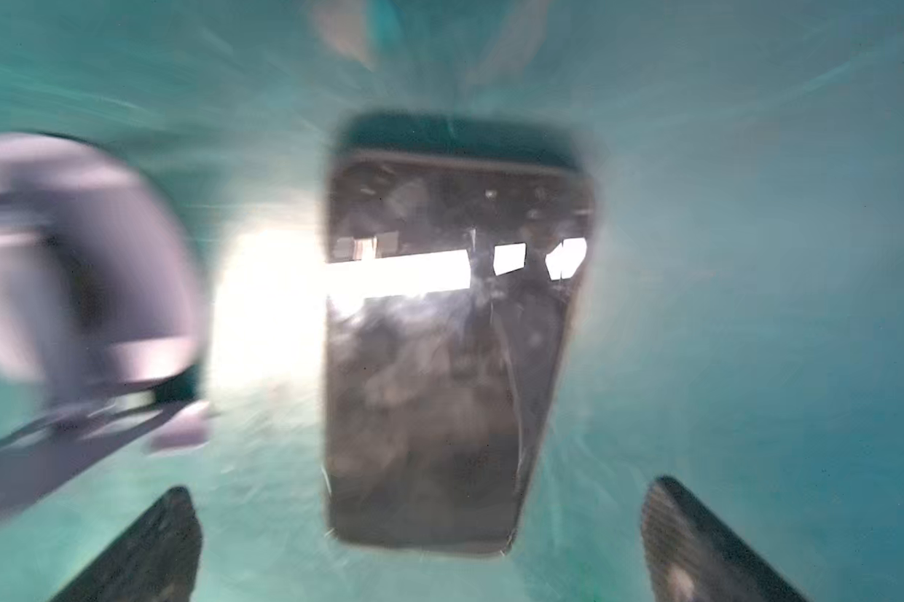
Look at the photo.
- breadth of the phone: 2.9 inches
